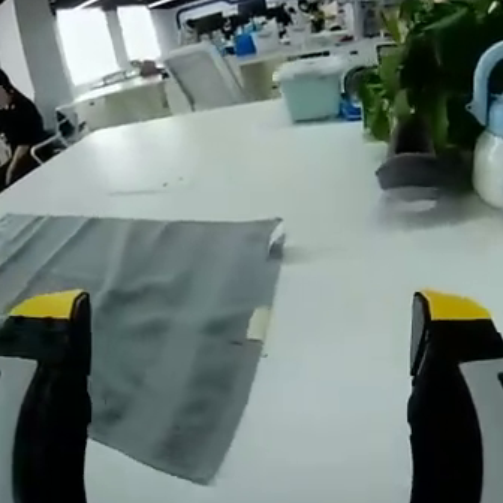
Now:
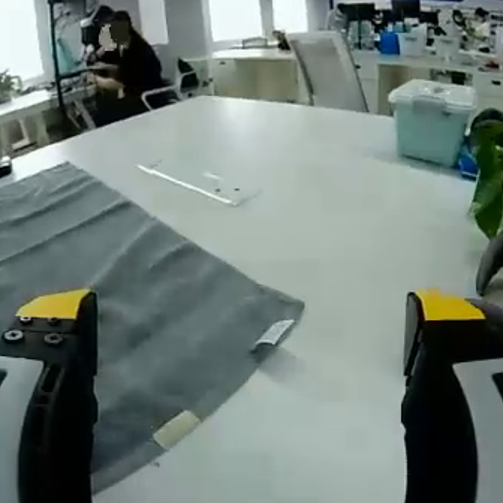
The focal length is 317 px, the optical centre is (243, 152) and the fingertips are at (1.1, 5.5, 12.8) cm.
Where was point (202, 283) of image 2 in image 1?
[204, 236]
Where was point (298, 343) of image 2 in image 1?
[296, 239]
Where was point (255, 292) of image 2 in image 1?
[244, 226]
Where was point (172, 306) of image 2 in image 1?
[193, 258]
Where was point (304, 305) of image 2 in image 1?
[282, 218]
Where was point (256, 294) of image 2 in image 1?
[246, 227]
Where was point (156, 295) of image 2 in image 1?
[173, 259]
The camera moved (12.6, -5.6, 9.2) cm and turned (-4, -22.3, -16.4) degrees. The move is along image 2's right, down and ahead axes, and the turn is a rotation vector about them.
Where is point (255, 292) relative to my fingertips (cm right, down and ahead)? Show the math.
Match in image 1: (244, 226)
Lens distortion: small
Corrected for the turn = (244, 226) rotated by (4, 22.3, 16.4) degrees = (352, 223)
Parallax in x = 352 - 255 = 97 px
Pixels from centre = 352 - 243 = 109 px
Depth = (focal length * move right - pixels from centre * move ahead) / parallax = (317 * 12.6 - 109 * 9.2) / 97 = (3994.2 - 1002.8) / 97 = 2991.4 / 97 = 30.8 cm
Right of the camera ~ 1.2 cm
Down from the camera ~ 14.6 cm
From the fingertips = (right, down, depth) - fingertips = (1.2, 14.6, 30.8) - (1.1, 5.5, 12.8) = (0.1, 9.1, 18.0) cm
Is that point where the fingertips would close? no
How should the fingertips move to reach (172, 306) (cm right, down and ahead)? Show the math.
Match in image 1: (193, 258)
Lens distortion: large, but it mostly cancels out here
Corrected for the turn = (193, 258) rotated by (4, 22.3, 16.4) degrees = (292, 233)
Parallax in x = 292 - 172 = 120 px
Pixels from centre = 292 - 243 = 49 px
Depth = (focal length * move right - pixels from centre * move ahead) / parallax = (317 * 12.6 - 49 * 9.2) / 120 = (3994.2 - 450.8) / 120 = 3543.4 / 120 = 29.5 cm
Right of the camera ~ -7.3 cm
Down from the camera ~ 15.9 cm
From the fingertips = (right, down, depth) - fingertips = (-7.3, 15.9, 29.5) - (1.1, 5.5, 12.8) = (-8.4, 10.4, 16.7) cm
Is that point where the fingertips would close? no
